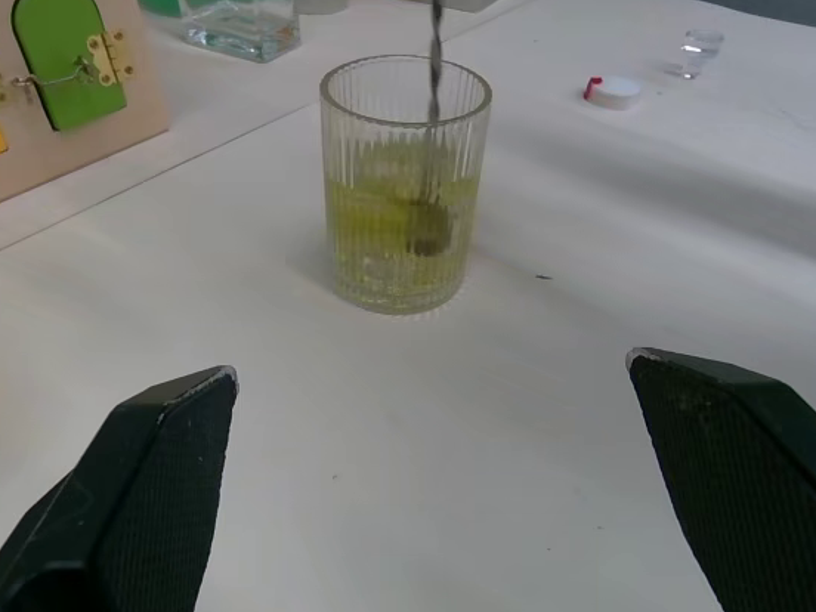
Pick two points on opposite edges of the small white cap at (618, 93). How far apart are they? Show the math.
Real span ≈ 3.8 cm
Endpoints: (586, 89), (639, 96)
Span in the image = √((639 − 586)² + (96 − 89)²) = 53 px
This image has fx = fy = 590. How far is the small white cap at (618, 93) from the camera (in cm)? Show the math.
Depth = focal length × real span / span in the image = 590 × 3.8 / 53 = 42.3 cm
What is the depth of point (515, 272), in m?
0.292
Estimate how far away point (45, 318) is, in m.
0.267
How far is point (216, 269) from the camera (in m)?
0.292
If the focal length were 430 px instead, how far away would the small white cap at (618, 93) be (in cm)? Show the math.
Depth = focal length × real span / span in the image = 430 × 3.8 / 53 = 30.8 cm
